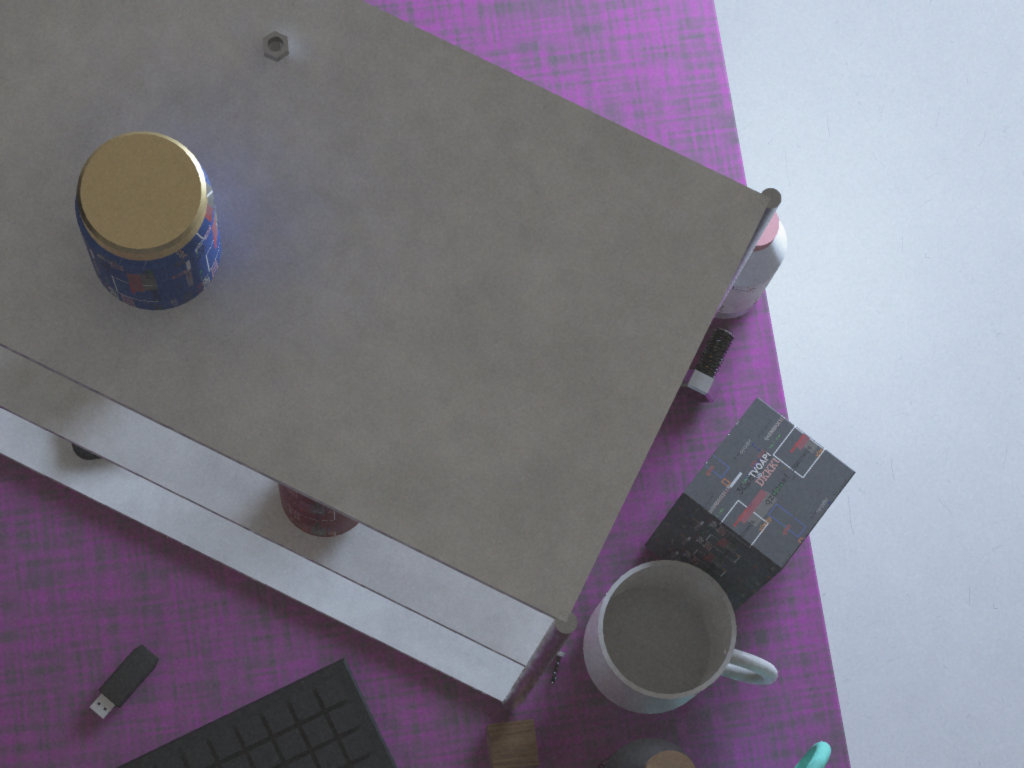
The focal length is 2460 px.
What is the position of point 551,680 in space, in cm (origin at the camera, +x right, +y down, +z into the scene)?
(2.6, 19.7, 163.4)

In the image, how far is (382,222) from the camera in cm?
125.8

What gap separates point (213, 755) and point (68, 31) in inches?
21.14

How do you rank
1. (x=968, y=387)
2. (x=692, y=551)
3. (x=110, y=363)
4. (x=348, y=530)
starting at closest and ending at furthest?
(x=110, y=363) → (x=348, y=530) → (x=692, y=551) → (x=968, y=387)

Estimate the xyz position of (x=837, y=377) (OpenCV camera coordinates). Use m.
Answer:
(0.329, -0.007, 2.490)

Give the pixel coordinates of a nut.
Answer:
[274,38]

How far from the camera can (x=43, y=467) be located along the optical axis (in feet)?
5.379

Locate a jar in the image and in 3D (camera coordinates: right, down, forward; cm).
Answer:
[148,220], at (-16.9, -7.6, 114.6)

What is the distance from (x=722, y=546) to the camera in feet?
4.981

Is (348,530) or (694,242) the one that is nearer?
(694,242)

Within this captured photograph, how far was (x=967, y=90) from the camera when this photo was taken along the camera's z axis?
256.9 cm

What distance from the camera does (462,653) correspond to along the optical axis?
1.630 metres

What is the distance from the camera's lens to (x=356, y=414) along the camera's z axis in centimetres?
123.4

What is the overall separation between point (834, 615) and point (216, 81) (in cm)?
131.5

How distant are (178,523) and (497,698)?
0.793 ft

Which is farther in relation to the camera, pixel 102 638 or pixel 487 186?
pixel 102 638

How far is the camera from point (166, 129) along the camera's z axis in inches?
49.65

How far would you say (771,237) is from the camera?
1572 millimetres

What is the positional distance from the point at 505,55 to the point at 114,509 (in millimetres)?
420
